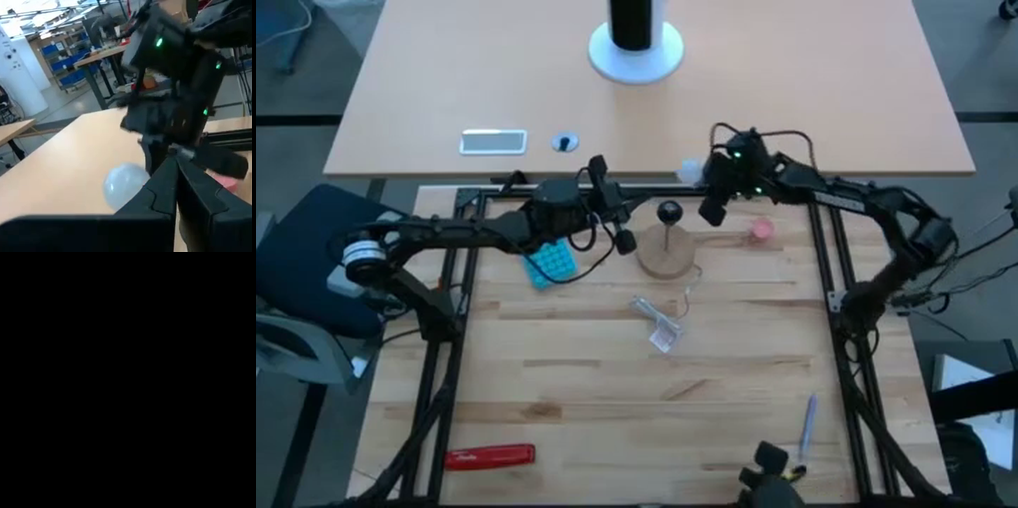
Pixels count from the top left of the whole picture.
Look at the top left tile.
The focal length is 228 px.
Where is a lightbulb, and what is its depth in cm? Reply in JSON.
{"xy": [126, 183], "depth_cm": 29.3}
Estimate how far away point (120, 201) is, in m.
0.289
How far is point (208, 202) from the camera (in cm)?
6.4
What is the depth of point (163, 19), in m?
0.245
